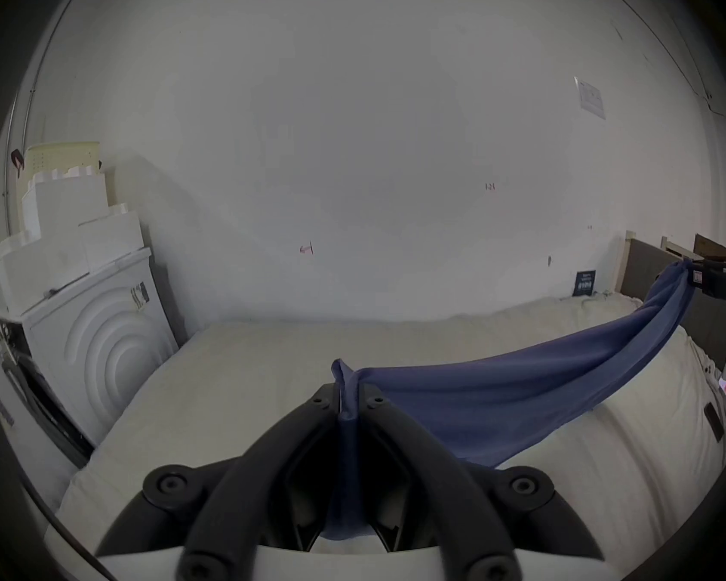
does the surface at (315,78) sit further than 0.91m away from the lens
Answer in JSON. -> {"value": false}
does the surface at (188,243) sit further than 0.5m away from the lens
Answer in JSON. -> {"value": true}
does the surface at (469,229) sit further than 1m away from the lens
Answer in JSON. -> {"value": false}
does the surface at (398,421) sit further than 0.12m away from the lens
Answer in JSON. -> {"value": false}
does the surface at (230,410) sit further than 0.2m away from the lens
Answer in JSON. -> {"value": true}
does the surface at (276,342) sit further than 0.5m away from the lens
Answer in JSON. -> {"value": true}
